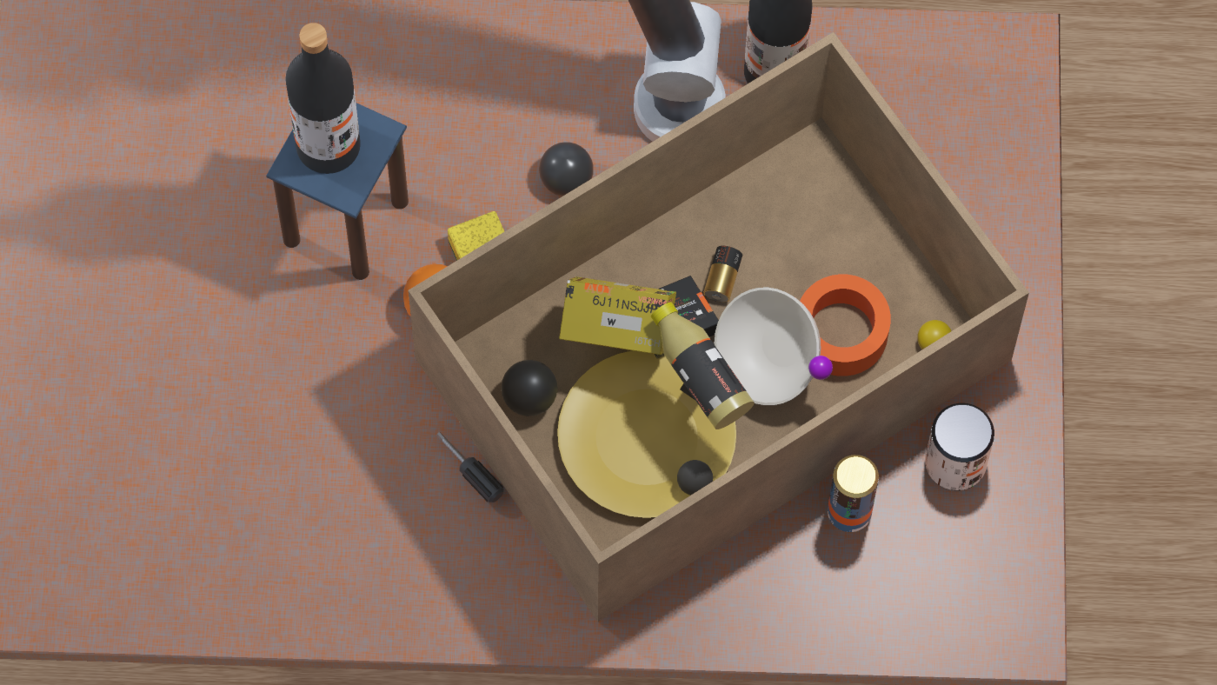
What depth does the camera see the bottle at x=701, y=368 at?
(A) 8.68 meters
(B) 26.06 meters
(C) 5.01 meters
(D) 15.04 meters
(C)
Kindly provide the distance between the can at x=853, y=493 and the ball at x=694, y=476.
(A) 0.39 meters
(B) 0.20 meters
(B)
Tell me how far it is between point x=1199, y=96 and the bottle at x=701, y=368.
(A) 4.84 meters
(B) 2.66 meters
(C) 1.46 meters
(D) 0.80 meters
(C)
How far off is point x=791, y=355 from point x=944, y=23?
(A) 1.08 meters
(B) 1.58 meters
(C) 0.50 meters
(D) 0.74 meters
(C)
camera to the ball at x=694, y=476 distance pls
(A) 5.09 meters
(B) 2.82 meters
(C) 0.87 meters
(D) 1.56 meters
(A)
